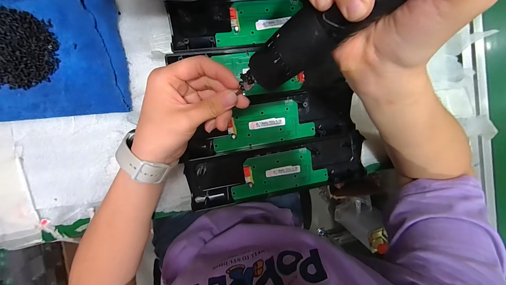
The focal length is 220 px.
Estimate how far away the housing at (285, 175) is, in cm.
31.0
